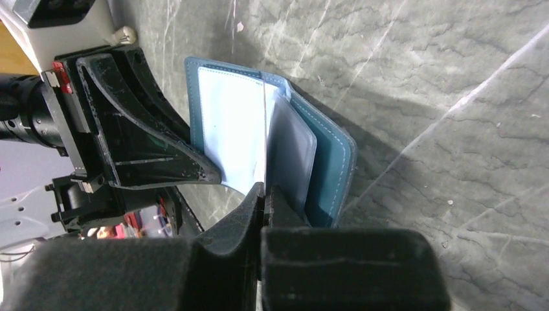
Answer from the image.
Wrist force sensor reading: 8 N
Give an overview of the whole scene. A blue folding item with a pale interior sits partly open on a grey surface with light veins. Dark gripper fingers come in from the bottom edge, and another black mechanical gripper reaches in from the left. Beyond the surface, the left side shows a pale purplish area and some blurry colourful things.
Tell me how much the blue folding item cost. The photo can't show its price.
What's farther from the viewpoint: the point located at column 226, row 129 or the teal cover located at column 333, row 168? Probably the point located at column 226, row 129.
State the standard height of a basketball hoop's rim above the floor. 10 feet (about 3.05 m)
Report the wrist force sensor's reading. 8 N
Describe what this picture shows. Dark gripper fingers reach toward a blue, wallet-like item with a pale inside, lying partly open on a grey marble-patterned surface.
